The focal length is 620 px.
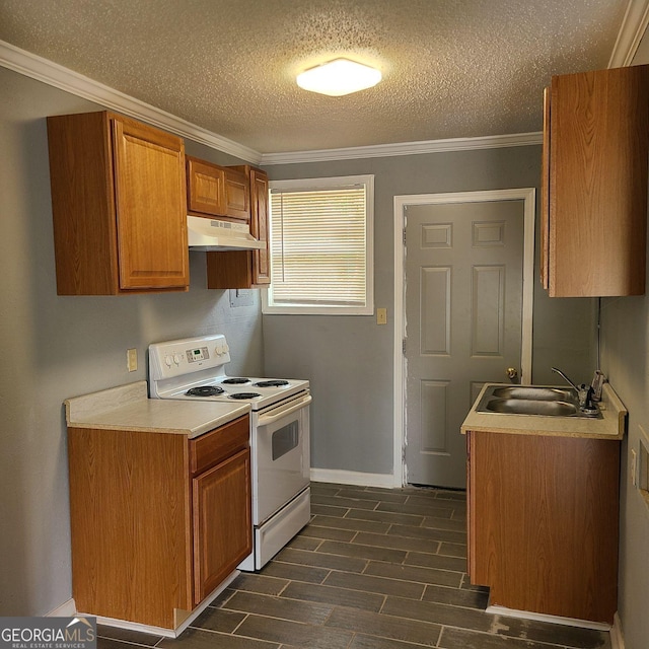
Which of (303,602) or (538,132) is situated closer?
(303,602)

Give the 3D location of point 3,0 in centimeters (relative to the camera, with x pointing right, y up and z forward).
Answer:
(-100, 101, 193)

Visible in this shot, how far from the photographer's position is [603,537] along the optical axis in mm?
2541

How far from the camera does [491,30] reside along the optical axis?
225 cm

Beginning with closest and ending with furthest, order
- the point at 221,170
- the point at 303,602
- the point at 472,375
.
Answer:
1. the point at 303,602
2. the point at 221,170
3. the point at 472,375

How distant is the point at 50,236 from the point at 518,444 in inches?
85.3

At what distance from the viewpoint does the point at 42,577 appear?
258cm

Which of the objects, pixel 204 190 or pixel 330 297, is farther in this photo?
pixel 330 297

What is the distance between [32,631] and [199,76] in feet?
7.83

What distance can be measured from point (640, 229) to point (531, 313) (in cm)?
199

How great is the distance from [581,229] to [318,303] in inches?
102

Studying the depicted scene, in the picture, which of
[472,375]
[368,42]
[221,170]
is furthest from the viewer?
[472,375]

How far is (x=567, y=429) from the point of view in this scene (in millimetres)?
2545

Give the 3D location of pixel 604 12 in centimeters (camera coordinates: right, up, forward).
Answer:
(95, 105, 209)

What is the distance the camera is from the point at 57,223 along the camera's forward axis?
2.61 meters

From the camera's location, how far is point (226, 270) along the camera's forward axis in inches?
153

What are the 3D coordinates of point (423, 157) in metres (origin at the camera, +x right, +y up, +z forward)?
(0.67, 1.13, 4.19)

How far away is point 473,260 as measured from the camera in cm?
412

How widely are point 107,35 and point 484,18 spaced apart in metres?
1.34

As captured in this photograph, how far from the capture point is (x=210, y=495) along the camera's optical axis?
8.87 ft

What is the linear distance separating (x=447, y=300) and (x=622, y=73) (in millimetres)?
2267

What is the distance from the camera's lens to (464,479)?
424 cm

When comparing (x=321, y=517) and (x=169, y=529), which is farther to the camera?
(x=321, y=517)
